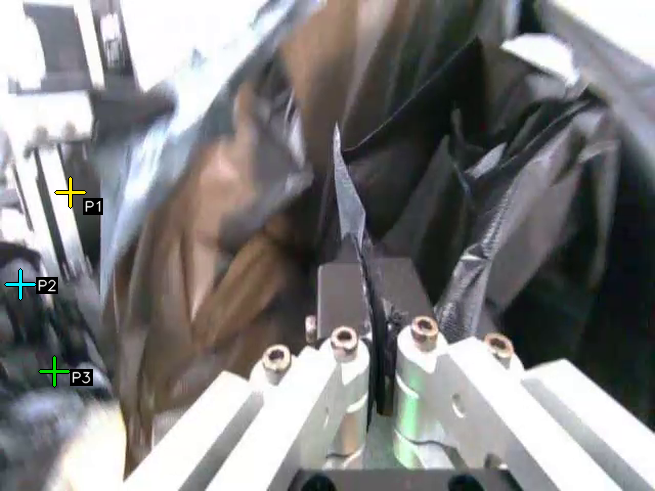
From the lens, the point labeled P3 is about 78.7 cm away.
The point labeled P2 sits 82.6 cm from the camera.
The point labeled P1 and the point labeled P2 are 24.0 cm apart.
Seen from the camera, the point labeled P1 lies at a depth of 96.9 cm.
